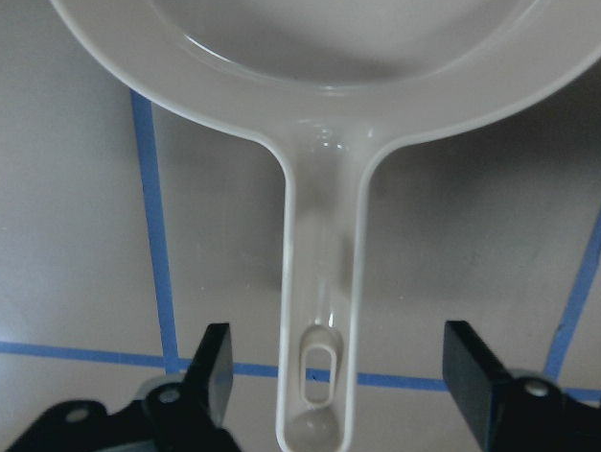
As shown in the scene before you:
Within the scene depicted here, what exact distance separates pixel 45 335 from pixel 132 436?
232mm

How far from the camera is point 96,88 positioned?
0.722 ft

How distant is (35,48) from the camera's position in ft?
0.702

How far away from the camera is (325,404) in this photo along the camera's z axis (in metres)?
0.187

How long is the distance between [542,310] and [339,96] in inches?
6.55

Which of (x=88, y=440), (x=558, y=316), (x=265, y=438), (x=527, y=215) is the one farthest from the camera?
(x=265, y=438)

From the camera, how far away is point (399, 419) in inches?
11.61

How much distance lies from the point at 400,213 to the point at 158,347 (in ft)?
0.567

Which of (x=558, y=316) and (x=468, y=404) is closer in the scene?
(x=468, y=404)

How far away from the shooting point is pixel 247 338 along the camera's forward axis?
0.277 meters

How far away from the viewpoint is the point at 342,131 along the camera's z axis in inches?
6.93

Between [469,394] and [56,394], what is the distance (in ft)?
0.963

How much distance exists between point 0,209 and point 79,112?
7.9 centimetres

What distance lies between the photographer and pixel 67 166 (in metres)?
0.239

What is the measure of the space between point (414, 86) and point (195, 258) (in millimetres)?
148

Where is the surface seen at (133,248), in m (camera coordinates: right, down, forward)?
(-0.095, 0.013, 0.257)

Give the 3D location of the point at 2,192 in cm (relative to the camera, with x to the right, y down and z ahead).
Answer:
(-16.4, -1.9, 24.8)

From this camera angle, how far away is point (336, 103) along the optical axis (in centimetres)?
19.9

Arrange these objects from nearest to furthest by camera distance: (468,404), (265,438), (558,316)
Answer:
(468,404) → (558,316) → (265,438)

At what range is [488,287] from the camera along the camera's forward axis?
0.248 meters

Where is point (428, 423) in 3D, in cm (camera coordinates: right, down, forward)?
(8.5, 13.0, 29.4)

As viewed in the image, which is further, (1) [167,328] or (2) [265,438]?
(2) [265,438]
